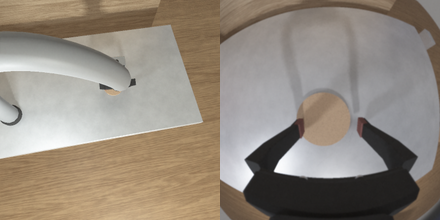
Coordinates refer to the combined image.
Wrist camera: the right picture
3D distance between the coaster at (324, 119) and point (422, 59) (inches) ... 13.3
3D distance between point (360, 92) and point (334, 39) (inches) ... 4.9
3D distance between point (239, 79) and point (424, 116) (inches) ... 18.7
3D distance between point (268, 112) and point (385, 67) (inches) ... 9.9
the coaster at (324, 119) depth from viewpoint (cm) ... 16.6
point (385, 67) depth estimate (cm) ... 17.7
